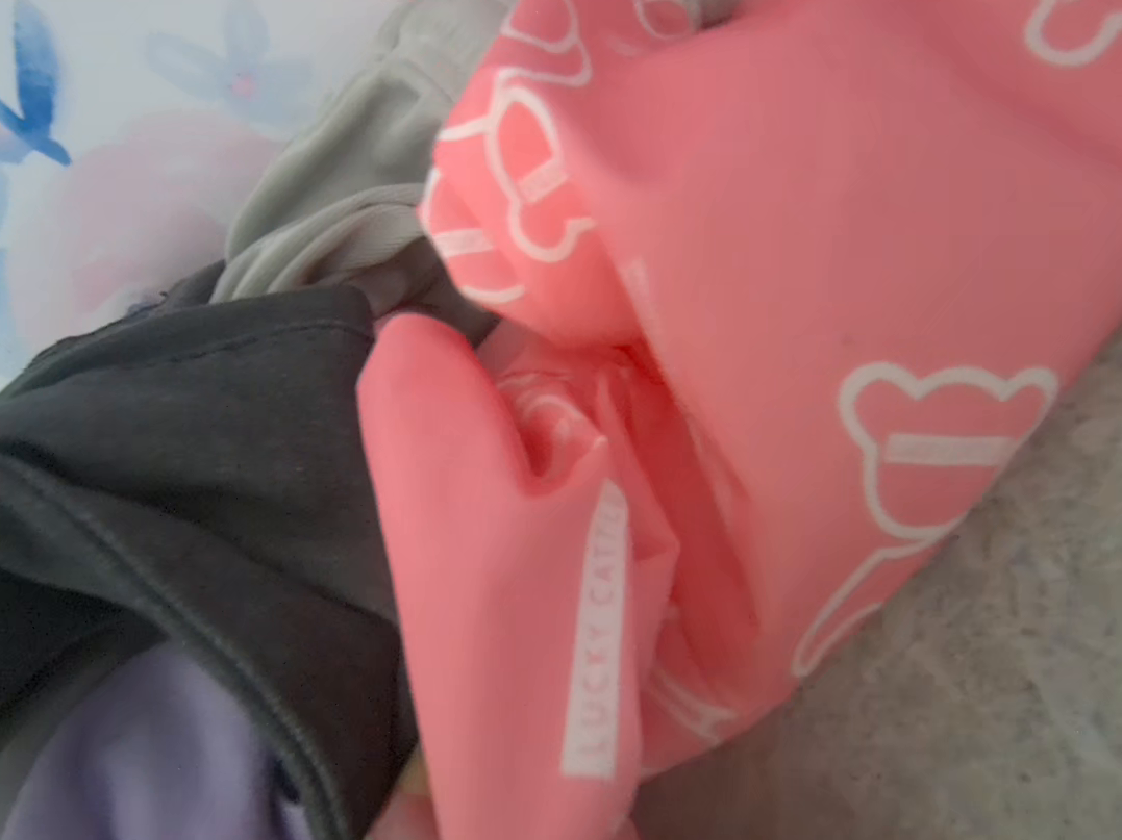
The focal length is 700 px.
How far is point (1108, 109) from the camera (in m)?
0.10
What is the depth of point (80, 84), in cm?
25.8
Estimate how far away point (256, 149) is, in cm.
29.7
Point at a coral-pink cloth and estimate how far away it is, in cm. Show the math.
Position in the image: (816, 228)
Edges: (468, 89), (973, 501)
Size in the image = √((973 - 468)² + (501 - 89)²) = 652 px
Physical size ≈ 10.2 cm
Depth = focal length × physical size / size in the image = 700 × 10.2 / 652 = 11.0 cm
